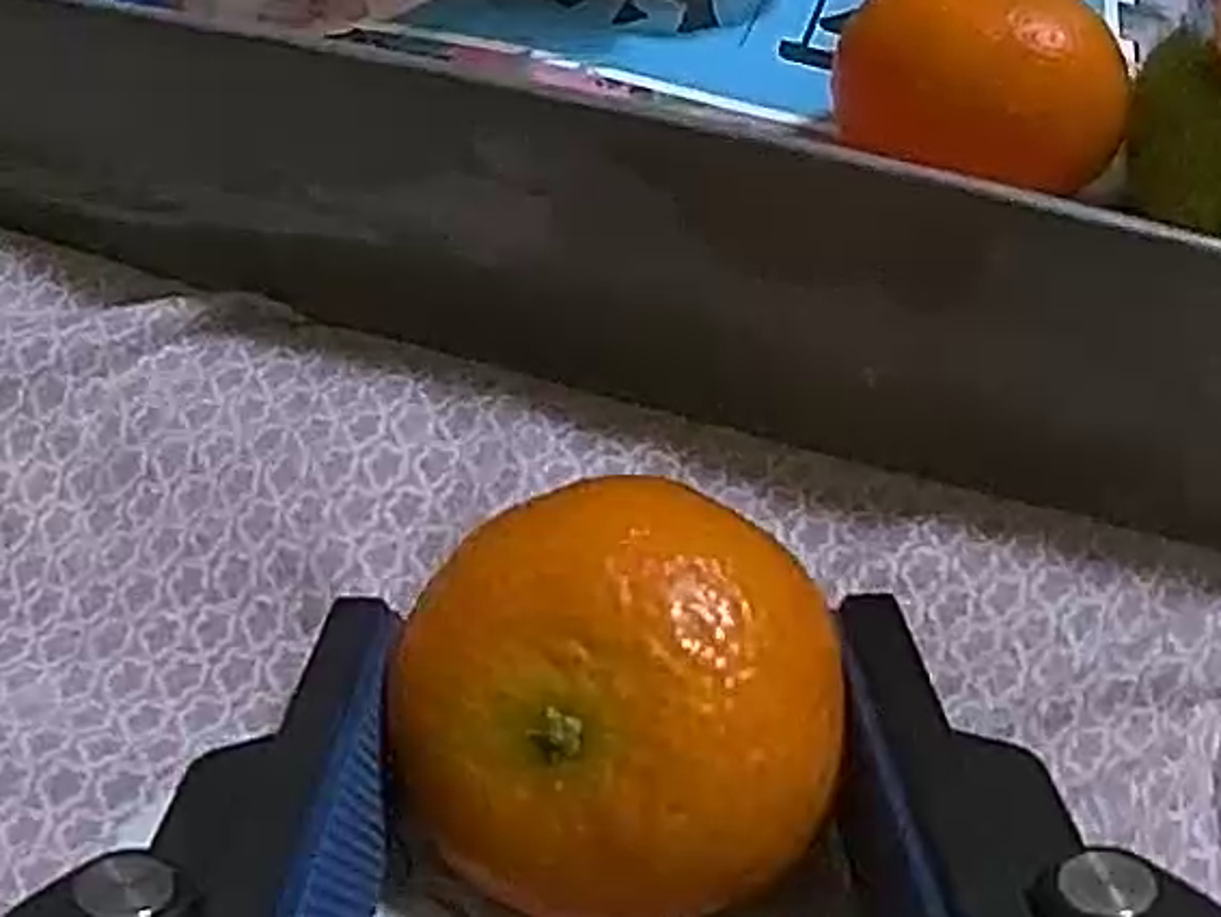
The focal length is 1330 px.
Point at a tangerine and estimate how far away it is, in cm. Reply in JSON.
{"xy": [615, 706], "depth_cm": 9.6}
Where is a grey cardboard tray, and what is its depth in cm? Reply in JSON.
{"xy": [760, 277], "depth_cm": 13.3}
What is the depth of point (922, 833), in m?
0.08
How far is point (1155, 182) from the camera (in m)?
0.15
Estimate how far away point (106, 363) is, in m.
0.15
